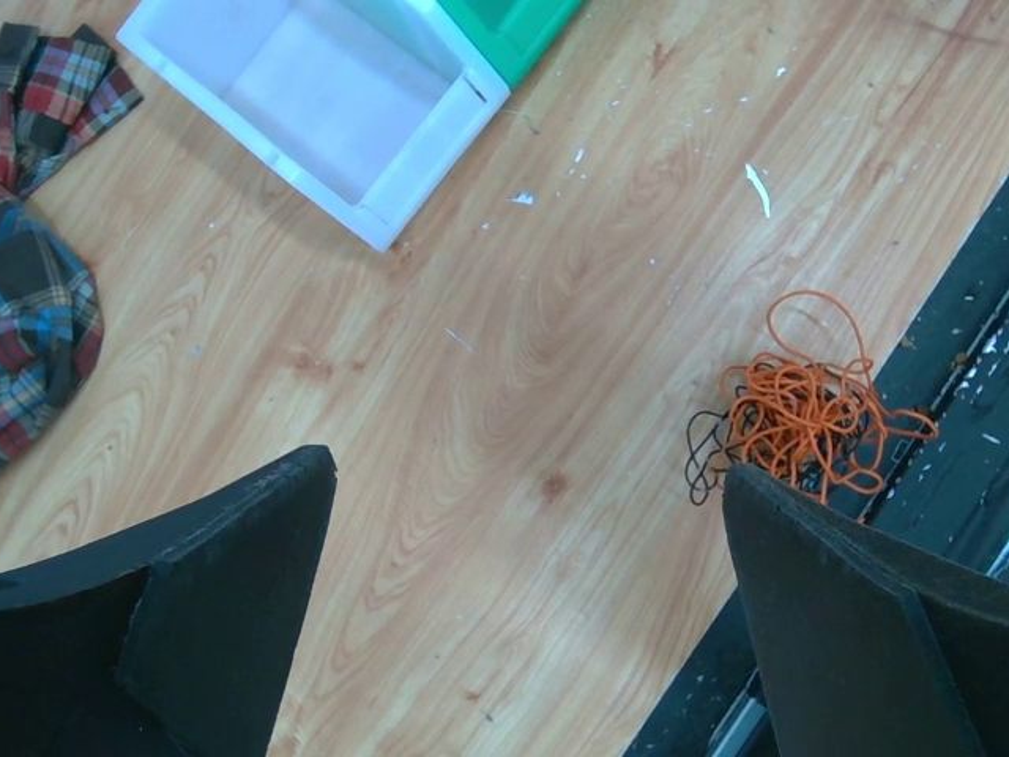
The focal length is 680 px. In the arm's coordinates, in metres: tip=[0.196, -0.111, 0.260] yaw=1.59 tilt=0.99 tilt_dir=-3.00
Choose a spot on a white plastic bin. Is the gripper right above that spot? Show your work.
White plastic bin: at (352, 87)
Going straight down, the gripper lands at: (605, 464)
Error right in the image ≈ -0.162 m
Error up in the image ≈ 0.235 m
Image right, in the arm's axes = (cos(yaw), sin(yaw)) = (cos(1.59), sin(1.59)) = (-0.019, 1.000)
Image up, in the arm's axes = (-sin(yaw), cos(yaw)) = (-1.000, -0.019)
Move = error right × image right + error up × image up = -0.162 × (-0.019, 1.000) + 0.235 × (-1.000, -0.019) = (-0.232, -0.166) m
Goal = tip + move = (0.196, -0.111) + (-0.232, -0.166) = (-0.036, -0.277) m
Distance to move = √((-0.232)² + (-0.166)²) = 0.285 m
Lined up (within 0.02 m)? 0.285 ≥ 0.02, so no
